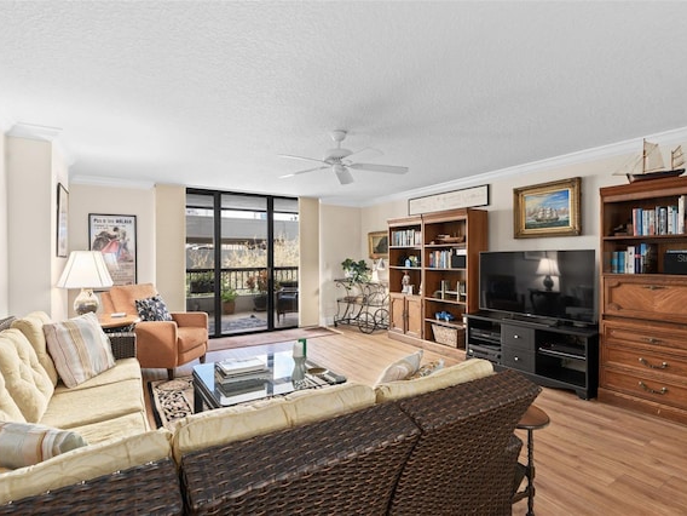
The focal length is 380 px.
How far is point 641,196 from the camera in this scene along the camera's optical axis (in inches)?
127

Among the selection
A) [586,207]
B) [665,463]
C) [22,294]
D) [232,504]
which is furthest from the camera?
[586,207]

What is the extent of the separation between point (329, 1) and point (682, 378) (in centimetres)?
360

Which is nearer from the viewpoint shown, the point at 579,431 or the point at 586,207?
the point at 579,431

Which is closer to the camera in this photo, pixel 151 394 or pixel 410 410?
pixel 410 410

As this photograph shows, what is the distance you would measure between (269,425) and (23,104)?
291 cm

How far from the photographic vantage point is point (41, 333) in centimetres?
246

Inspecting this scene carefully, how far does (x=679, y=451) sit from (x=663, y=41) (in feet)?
8.29

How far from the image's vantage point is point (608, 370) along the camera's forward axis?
133 inches

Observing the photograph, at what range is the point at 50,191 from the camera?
3118 mm

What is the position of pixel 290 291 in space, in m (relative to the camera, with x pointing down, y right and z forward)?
(0.60, -0.95, 6.82)

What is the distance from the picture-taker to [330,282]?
7.12 meters

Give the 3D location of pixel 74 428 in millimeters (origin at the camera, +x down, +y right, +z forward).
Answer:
(886, -1404, 1944)

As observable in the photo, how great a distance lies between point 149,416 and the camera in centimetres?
304

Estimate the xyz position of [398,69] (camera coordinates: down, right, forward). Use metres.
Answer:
(-1.08, 0.31, 2.19)

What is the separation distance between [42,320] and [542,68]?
145 inches

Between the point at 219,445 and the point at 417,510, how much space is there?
2.58 ft

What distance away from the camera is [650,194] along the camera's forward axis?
3.20m

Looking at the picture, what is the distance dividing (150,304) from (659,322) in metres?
4.84

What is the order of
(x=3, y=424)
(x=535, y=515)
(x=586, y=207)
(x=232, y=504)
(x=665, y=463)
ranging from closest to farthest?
(x=232, y=504), (x=3, y=424), (x=535, y=515), (x=665, y=463), (x=586, y=207)

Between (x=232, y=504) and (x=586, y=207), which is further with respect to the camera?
(x=586, y=207)

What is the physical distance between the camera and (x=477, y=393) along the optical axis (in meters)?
1.44

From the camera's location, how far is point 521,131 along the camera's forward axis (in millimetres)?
3333
